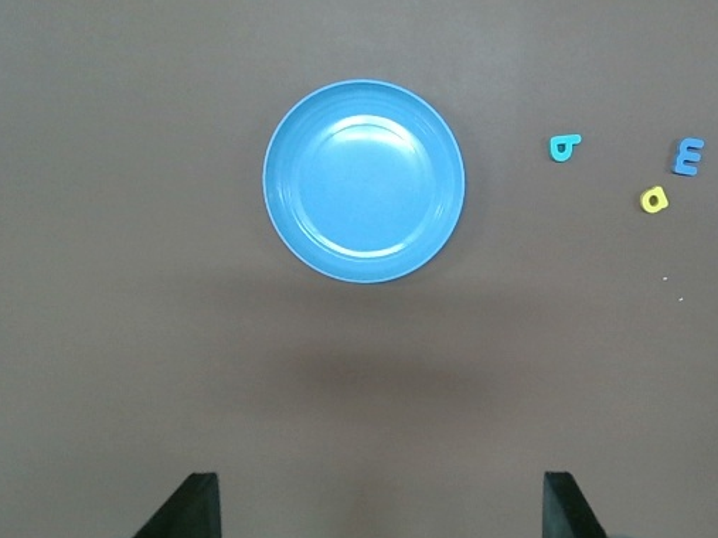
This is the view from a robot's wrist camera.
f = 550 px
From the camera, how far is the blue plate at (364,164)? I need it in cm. 55.2
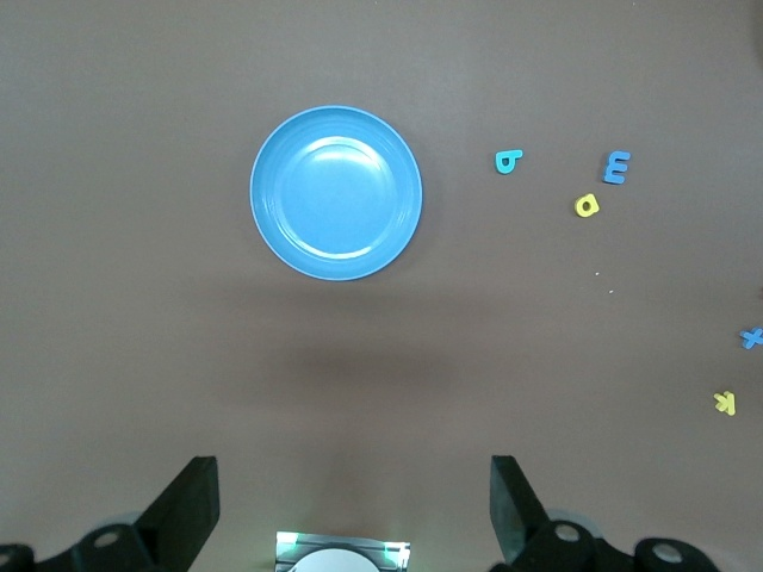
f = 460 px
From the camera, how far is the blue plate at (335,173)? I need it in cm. 54.1
